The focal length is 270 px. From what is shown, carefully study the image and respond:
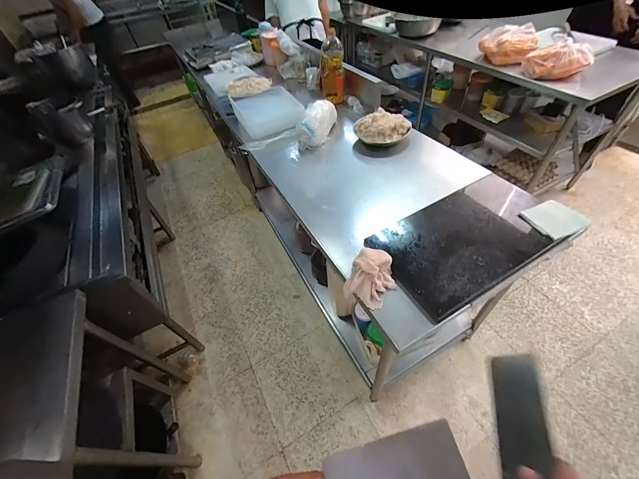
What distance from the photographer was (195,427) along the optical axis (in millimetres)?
1308

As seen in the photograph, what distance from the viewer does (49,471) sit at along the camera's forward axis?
53.0 cm

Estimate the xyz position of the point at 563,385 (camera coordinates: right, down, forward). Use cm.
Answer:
(116.2, 69.7, 130.7)

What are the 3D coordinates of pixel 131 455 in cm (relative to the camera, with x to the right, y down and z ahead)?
(-55.8, 64.2, 81.6)

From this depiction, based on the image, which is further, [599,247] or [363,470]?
[599,247]

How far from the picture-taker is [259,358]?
1.506m

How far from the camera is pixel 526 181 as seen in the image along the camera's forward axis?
185.9 cm

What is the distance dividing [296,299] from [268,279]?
27.0cm

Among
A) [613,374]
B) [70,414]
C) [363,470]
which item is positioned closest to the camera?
[363,470]

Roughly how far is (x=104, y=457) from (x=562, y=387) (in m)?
1.816

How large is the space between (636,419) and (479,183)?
1.303 m

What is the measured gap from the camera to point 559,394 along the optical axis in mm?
1291

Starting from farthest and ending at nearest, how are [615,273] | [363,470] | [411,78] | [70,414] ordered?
[411,78] > [615,273] > [70,414] > [363,470]

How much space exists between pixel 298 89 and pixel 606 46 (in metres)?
1.903

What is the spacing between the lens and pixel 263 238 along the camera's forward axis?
2075mm

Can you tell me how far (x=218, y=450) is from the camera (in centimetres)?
125.1

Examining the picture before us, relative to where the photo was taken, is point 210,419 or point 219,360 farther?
point 219,360

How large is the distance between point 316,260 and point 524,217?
935 millimetres

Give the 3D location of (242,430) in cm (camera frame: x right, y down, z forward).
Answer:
(-36.4, 90.7, 130.1)

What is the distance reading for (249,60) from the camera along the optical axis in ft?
7.129

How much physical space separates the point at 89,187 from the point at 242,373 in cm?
127.0

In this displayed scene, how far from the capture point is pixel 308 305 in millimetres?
1658

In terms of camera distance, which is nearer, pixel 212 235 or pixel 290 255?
pixel 290 255
